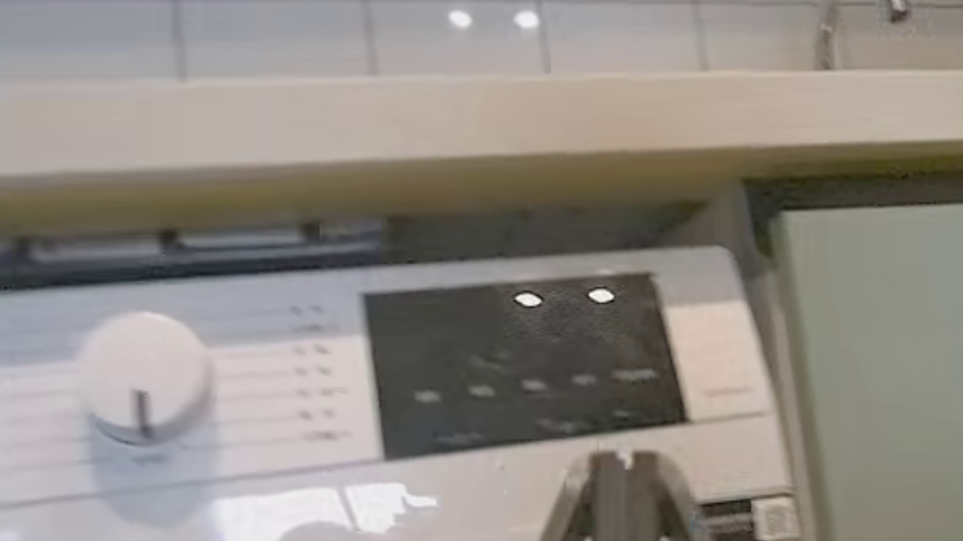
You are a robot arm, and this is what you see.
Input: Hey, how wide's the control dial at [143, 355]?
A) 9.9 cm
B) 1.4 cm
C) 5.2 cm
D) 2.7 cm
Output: C
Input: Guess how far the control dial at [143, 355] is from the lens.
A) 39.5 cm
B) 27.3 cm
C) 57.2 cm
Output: A
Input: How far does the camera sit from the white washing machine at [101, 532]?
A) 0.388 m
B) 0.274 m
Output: A
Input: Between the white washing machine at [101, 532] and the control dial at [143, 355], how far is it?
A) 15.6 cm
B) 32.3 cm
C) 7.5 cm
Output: C
